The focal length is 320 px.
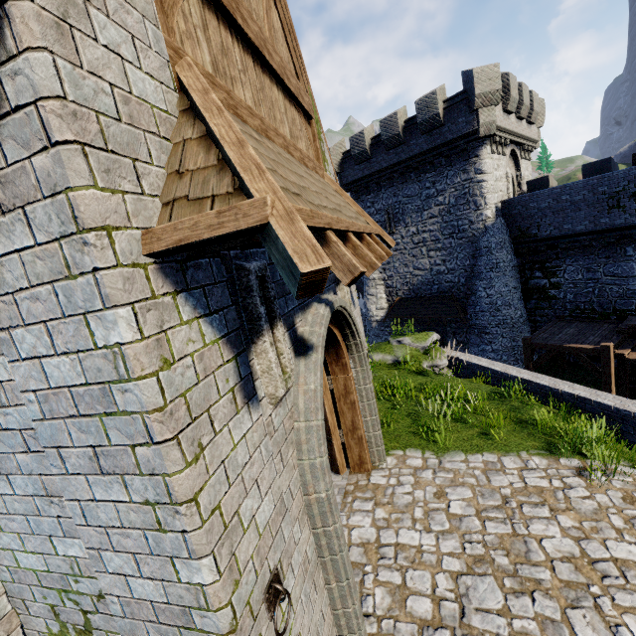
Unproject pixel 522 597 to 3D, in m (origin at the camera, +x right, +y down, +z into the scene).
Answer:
(2.53, 3.47, 3.94)

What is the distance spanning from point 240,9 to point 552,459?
838 centimetres

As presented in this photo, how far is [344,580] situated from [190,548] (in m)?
2.45

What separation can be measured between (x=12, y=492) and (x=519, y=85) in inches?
1055

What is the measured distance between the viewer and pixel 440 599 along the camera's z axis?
13.4ft

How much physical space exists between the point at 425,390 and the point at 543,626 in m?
6.01

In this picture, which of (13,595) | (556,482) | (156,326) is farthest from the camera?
(556,482)

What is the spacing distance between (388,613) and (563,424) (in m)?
5.27

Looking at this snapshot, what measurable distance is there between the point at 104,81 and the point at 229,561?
2.79 metres

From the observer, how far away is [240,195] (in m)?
1.67

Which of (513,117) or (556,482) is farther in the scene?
(513,117)

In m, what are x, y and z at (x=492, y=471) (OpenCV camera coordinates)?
(3.30, 2.90, 6.02)

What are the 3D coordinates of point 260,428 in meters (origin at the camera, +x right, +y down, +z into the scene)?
(-0.46, 0.89, 2.56)

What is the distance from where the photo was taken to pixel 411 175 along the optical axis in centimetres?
2077

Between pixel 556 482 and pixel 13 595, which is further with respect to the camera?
pixel 556 482

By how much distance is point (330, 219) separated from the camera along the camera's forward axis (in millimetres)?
2482

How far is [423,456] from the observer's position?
6.78 m

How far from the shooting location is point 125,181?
1.65 meters

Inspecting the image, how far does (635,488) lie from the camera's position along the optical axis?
201 inches

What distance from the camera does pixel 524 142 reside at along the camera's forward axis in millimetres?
21188

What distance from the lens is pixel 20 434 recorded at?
232 centimetres

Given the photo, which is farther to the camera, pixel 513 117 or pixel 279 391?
pixel 513 117

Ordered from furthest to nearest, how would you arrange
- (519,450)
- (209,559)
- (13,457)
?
(519,450) > (13,457) > (209,559)
